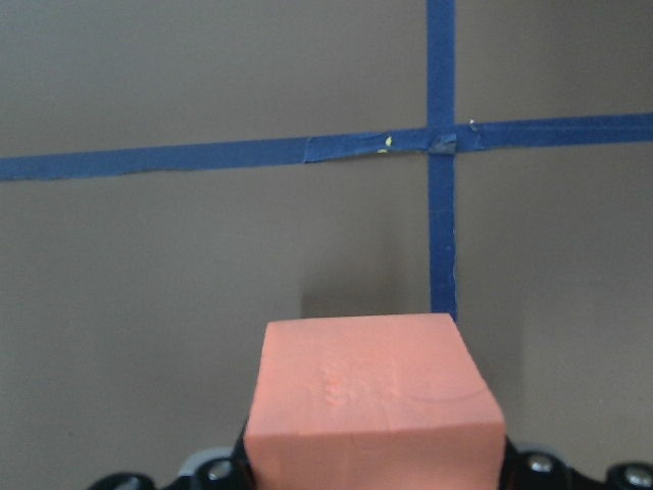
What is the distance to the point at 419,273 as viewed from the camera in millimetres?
180

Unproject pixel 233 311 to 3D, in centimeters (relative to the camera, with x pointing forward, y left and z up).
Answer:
(18.8, 3.8, -2.6)

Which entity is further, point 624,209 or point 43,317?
point 43,317

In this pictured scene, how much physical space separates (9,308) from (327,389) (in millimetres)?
150

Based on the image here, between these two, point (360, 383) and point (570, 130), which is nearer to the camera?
point (360, 383)

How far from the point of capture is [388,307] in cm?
18.3

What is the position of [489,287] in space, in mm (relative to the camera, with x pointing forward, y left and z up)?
(178, -61, -15)

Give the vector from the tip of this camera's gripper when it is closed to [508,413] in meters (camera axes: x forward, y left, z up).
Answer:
(0.023, -0.058, -0.007)

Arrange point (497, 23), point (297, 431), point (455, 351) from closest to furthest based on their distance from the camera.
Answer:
point (297, 431), point (455, 351), point (497, 23)

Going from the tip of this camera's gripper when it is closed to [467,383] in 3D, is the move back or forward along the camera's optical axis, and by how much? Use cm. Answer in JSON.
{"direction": "back", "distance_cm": 3.5}

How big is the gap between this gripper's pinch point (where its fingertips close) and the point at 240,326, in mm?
61

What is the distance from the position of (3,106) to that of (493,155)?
0.19m

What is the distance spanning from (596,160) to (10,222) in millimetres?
227

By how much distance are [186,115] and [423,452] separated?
0.14 meters

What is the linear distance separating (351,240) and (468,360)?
66 millimetres

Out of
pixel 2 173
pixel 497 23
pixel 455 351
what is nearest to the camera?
pixel 455 351

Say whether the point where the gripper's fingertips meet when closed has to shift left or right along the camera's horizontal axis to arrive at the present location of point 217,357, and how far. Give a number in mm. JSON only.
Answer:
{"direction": "left", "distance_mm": 56}

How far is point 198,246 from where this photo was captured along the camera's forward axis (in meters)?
0.19

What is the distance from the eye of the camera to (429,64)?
17.1 cm

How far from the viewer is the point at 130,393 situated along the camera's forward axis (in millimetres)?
195

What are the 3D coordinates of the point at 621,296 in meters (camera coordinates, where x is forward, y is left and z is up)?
(0.175, -0.109, -0.018)

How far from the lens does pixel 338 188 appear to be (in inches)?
7.04

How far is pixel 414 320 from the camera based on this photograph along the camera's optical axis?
15.6 cm

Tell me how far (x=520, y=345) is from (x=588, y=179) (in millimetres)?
66

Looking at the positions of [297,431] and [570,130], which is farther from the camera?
[570,130]

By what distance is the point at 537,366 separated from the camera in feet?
0.59

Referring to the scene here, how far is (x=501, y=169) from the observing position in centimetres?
17.3
